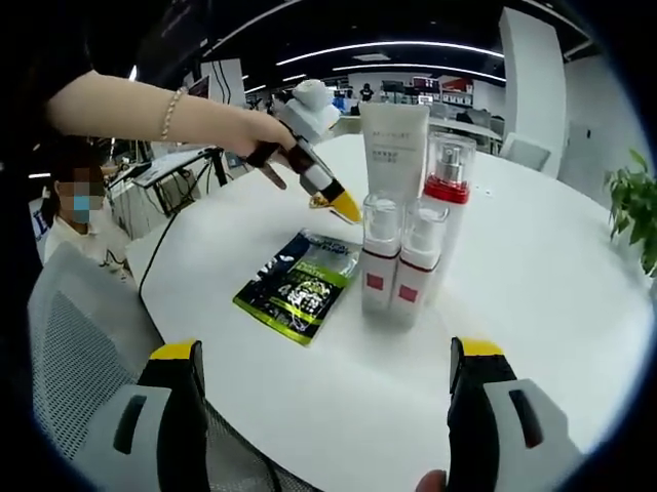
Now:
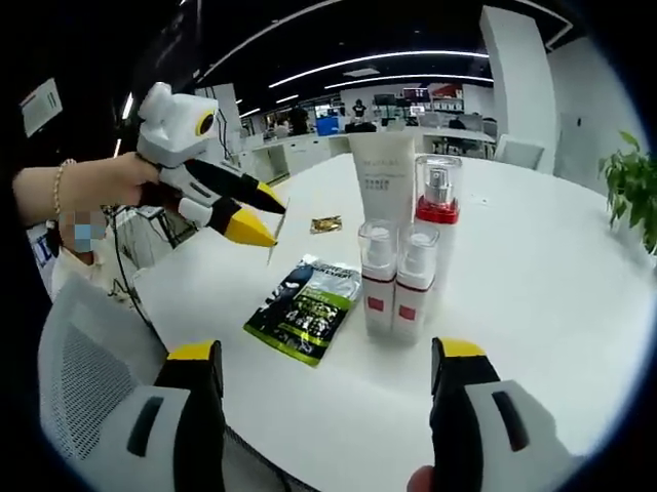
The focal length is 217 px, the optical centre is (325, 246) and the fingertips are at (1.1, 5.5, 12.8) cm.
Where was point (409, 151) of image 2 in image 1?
[421, 125]
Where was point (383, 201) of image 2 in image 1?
[390, 174]
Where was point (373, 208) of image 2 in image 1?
[379, 180]
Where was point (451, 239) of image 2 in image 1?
[458, 220]
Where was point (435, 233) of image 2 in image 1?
[445, 209]
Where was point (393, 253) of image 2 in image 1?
[398, 228]
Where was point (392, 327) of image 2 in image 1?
[390, 308]
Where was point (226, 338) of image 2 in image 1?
[214, 311]
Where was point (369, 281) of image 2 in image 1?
[369, 256]
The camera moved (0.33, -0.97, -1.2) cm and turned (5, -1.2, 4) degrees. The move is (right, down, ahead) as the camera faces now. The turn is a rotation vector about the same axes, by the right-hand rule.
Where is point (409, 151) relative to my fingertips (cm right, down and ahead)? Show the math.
Match in image 1: (421, 125)
Lens distortion: too large to triangulate
Depth ~ 16.0 cm
Right of the camera ~ 7.0 cm
Down from the camera ~ -8.0 cm
From the fingertips = (right, down, depth) - fingertips = (7.0, -8.0, 16.0) - (1.1, 5.5, 12.8) = (5.9, -13.5, 3.2) cm
Between the fingers? no
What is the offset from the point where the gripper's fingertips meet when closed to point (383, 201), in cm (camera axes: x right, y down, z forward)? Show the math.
Match in image 1: (390, 174)
Lens distortion: too large to triangulate
Depth ~ 19.4 cm
Right of the camera ~ 5.3 cm
Down from the camera ~ -4.2 cm
From the fingertips = (right, down, depth) - fingertips = (5.3, -4.2, 19.4) - (1.1, 5.5, 12.8) = (4.2, -9.7, 6.6) cm
Between the fingers? no
